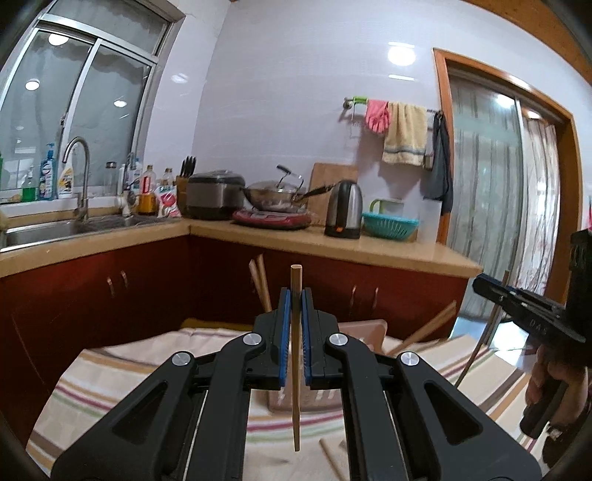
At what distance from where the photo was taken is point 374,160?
118.3 centimetres

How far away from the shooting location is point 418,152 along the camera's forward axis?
1.028 m

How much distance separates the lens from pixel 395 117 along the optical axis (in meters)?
1.016

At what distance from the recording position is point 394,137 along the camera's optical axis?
1.055m

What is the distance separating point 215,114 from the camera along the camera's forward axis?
144.3 cm

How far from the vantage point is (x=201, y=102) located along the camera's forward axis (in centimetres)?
146.7

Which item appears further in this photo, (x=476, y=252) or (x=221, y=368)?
(x=476, y=252)

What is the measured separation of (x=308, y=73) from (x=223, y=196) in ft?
3.276

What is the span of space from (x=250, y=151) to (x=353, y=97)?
73.3 cm

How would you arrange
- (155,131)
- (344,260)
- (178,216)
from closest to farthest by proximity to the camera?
1. (344,260)
2. (178,216)
3. (155,131)

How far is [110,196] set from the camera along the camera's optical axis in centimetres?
94.2

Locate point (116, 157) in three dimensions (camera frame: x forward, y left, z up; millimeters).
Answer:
(1043, 1141, 522)

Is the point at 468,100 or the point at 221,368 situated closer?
the point at 221,368

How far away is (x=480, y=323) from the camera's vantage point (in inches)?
49.74

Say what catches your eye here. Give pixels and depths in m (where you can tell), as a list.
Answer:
- single wooden chopstick (295, 374)
- loose chopstick (331, 461)
- pale perforated utensil basket (365, 329): 0.340 m
- striped cloth (122, 374): 0.276 m

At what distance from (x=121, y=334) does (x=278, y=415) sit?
62.1 cm

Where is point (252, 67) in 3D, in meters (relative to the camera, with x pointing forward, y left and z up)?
(1.310, 0.324, 1.266)

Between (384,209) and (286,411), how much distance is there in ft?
3.117
